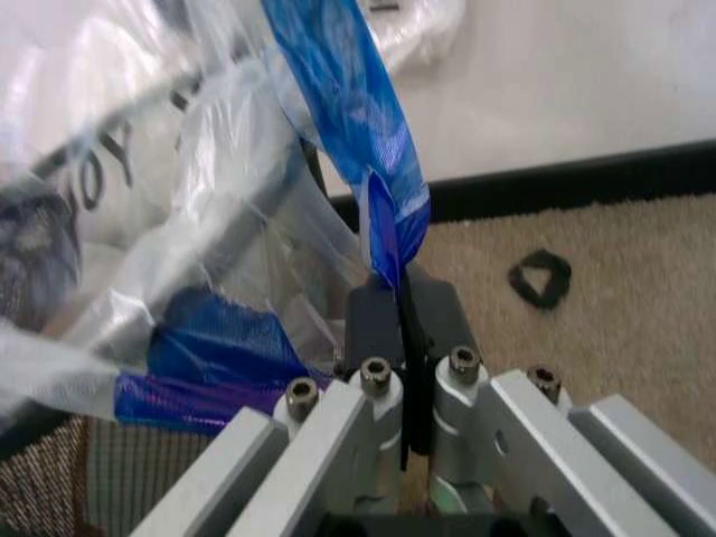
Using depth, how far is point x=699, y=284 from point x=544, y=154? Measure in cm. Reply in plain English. The vector from point x=699, y=284 to point x=544, y=154 has a length of 17.6 cm.
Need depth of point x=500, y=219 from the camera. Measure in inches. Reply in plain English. Measured from the camera, point x=500, y=219 is 18.6 in away.
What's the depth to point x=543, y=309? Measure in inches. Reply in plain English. From the viewpoint of this photo, point x=543, y=309 is 15.1 in away.
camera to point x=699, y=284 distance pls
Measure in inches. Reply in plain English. From the lens, point x=699, y=284 is about 13.7 in away.
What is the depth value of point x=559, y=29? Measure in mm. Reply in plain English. The depth of point x=559, y=29 is 358 mm.
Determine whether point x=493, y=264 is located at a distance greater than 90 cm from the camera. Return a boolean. False
